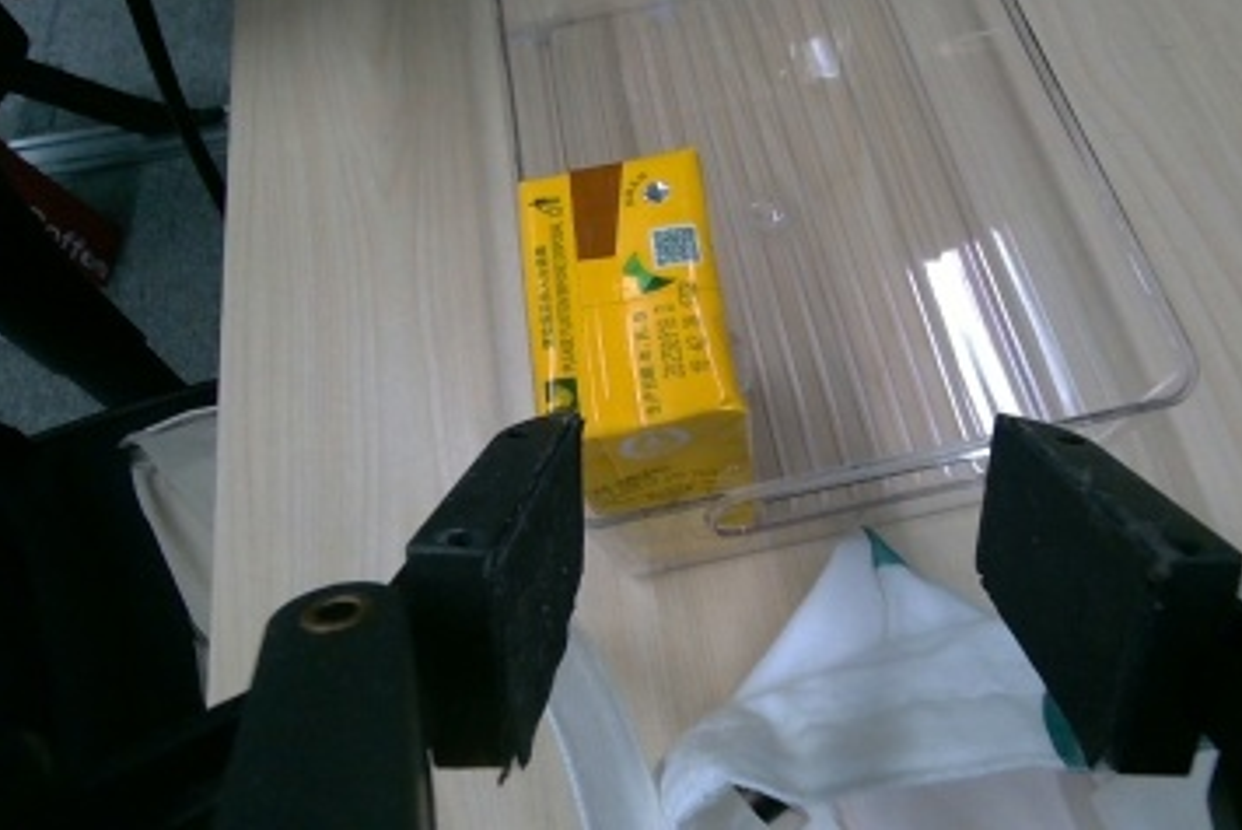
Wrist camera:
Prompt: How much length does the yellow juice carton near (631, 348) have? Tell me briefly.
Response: Roughly 0.075 m at its longest.

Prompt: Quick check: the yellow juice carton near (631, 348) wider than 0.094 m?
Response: no

